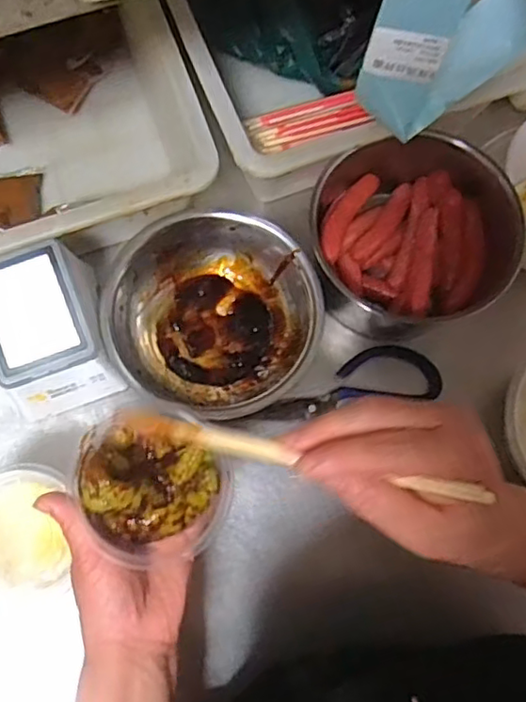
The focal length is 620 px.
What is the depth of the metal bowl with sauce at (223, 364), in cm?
55.6
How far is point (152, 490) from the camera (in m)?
0.38
